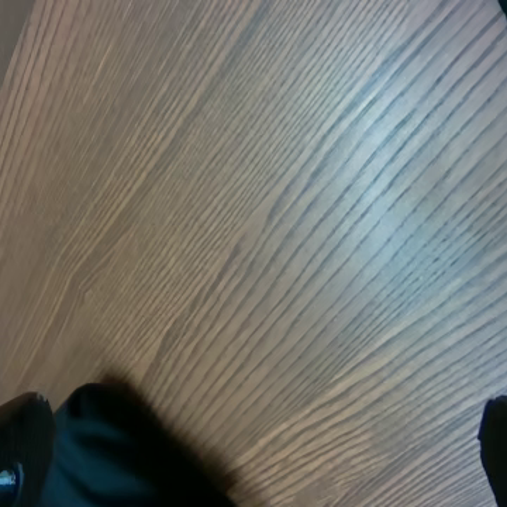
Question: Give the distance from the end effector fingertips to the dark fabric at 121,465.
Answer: 337 mm

